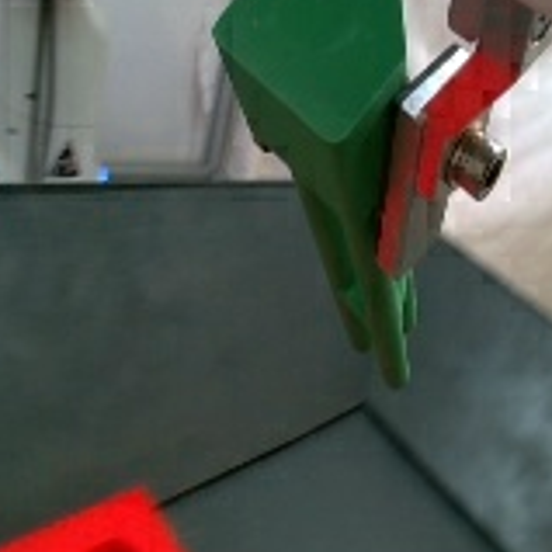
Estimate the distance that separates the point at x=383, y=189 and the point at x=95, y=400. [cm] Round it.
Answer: Around 37 centimetres, point to point.
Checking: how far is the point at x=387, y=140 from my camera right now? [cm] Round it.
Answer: 12 centimetres from the camera.
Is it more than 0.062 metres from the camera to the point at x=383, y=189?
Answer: yes
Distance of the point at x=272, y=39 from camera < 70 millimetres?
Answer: no
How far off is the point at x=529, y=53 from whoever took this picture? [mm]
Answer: 93 millimetres, roughly.
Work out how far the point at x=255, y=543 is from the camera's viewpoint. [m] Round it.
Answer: The depth is 0.47 metres.
